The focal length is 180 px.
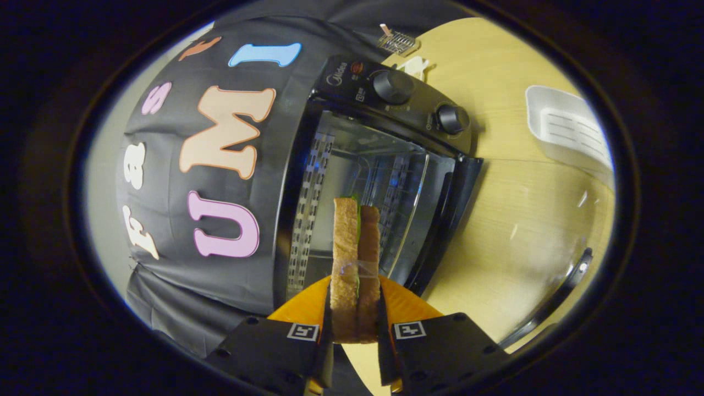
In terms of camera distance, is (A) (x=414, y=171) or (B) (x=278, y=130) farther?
(B) (x=278, y=130)

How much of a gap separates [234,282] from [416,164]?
860 mm

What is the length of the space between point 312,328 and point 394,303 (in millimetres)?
51

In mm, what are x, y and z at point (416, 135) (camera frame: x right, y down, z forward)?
(52, -70, 140)

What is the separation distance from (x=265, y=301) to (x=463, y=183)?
0.909m

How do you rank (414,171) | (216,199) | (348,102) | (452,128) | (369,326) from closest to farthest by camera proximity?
(369,326) → (348,102) → (452,128) → (414,171) → (216,199)

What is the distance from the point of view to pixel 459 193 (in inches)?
6.62

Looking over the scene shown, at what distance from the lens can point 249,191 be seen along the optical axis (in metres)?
0.535

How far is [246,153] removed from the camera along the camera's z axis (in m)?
0.487

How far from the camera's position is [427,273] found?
193mm

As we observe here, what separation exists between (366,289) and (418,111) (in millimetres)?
158

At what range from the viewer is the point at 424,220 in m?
0.201

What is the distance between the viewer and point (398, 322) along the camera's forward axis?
70 millimetres

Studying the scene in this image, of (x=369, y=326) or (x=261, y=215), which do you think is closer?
(x=369, y=326)

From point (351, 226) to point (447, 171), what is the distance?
5.11 inches

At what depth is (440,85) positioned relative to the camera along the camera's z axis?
228mm

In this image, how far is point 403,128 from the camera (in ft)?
0.438

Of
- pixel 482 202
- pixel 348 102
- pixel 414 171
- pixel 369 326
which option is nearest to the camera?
pixel 369 326

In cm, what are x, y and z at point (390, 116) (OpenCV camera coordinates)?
(2.6, -8.0, 12.3)

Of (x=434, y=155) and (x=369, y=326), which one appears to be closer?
(x=369, y=326)

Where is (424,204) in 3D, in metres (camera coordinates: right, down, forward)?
(0.080, -0.001, 0.202)

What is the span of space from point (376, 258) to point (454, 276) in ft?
0.458

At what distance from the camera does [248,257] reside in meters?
0.596
